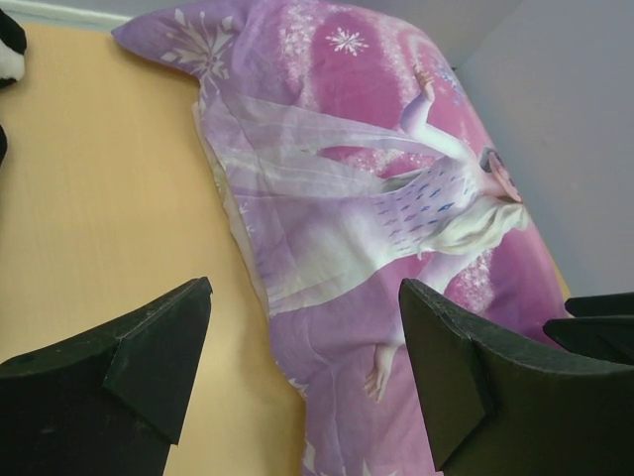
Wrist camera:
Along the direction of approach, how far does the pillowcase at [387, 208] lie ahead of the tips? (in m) 0.156 m forward.
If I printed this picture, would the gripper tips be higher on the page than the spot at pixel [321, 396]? Yes.
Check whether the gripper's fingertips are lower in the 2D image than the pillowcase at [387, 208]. Yes.
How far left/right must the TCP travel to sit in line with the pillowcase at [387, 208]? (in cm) 6.6 cm to the right or so.
